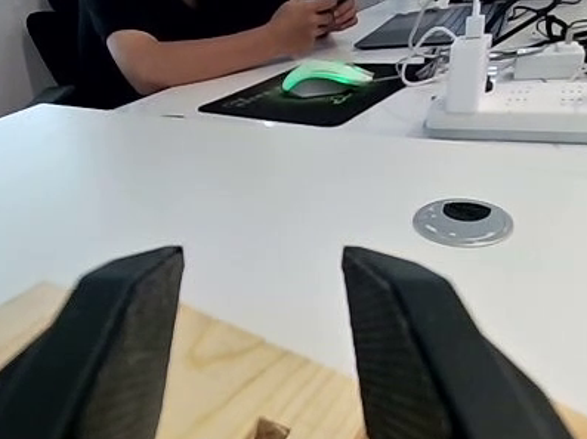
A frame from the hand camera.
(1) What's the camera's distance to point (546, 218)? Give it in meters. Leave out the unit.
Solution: 0.297
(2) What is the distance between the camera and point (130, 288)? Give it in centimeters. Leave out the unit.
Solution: 7.1
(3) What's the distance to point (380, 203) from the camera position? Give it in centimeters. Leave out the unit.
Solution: 33.8
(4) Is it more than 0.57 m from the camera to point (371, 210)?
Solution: no
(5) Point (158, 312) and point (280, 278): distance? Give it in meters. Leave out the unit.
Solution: 0.190
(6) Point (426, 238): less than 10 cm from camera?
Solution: no
